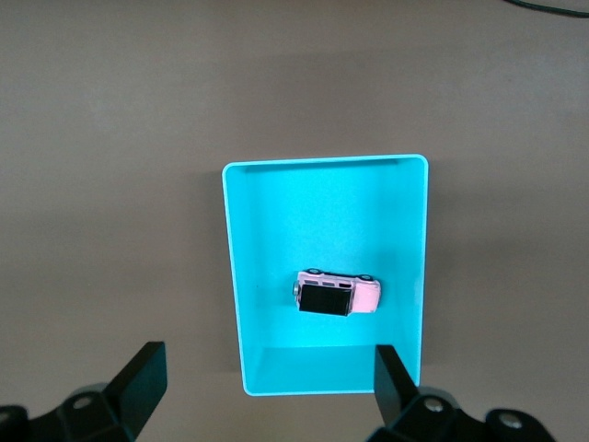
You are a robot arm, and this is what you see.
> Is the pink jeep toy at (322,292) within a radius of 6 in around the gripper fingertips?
No.
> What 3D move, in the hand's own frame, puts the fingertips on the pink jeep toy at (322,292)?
Right: 2.0 in, down: 3.1 in, forward: 13.1 in.
